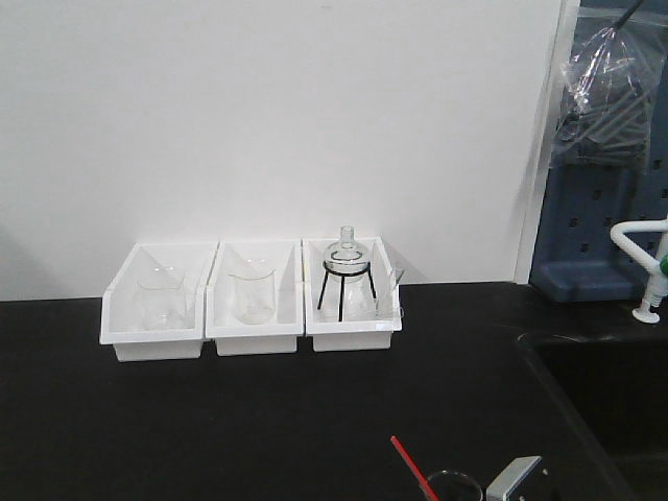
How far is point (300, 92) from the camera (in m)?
0.893
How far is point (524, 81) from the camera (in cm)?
92.3
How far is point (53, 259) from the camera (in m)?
0.982
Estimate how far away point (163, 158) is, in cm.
92.2
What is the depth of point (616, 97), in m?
0.861
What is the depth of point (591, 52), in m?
0.871
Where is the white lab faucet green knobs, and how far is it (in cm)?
(641, 258), 77.2 cm
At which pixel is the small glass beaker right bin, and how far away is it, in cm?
(387, 292), 83.9 cm
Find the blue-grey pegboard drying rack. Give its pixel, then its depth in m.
(576, 259), 1.048 m
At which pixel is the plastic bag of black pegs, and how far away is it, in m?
(613, 65), 0.868 m
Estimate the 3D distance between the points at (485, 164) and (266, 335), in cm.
51.8
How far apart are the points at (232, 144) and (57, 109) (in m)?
0.295
